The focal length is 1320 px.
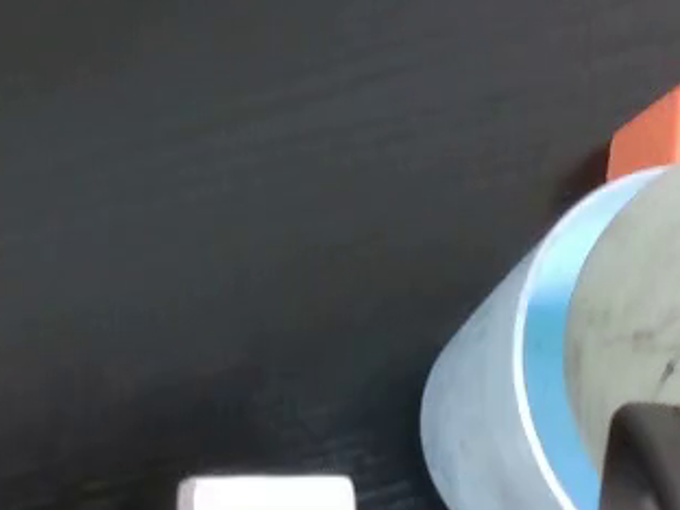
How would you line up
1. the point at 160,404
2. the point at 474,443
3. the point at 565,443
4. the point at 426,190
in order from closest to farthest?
1. the point at 565,443
2. the point at 474,443
3. the point at 160,404
4. the point at 426,190

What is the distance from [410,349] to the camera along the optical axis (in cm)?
34.5

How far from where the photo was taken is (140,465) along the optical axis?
0.318m

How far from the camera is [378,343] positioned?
0.343m

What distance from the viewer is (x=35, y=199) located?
0.334 meters

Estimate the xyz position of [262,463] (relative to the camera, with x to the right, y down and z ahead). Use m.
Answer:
(-0.019, 0.050, 0.325)

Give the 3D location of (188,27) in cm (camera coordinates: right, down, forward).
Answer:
(-4.2, -6.3, 36.3)

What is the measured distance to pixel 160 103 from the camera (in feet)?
1.156

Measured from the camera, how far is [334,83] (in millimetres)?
367

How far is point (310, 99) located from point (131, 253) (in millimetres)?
68

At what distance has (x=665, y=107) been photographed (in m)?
0.342

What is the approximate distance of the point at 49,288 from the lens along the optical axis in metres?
0.327

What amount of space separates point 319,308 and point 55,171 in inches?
3.03

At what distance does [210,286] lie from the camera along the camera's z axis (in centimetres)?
33.8

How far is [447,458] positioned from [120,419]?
0.078m

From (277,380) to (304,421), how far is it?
12 millimetres

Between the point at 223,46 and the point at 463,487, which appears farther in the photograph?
the point at 223,46

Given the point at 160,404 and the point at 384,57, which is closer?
the point at 160,404

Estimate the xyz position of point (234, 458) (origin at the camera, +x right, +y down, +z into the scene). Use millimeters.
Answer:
(-26, 49, 323)

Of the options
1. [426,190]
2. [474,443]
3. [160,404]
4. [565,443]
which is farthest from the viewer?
[426,190]

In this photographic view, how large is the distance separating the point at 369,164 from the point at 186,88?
5.4cm

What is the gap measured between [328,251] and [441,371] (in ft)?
0.156

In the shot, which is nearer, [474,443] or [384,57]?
[474,443]
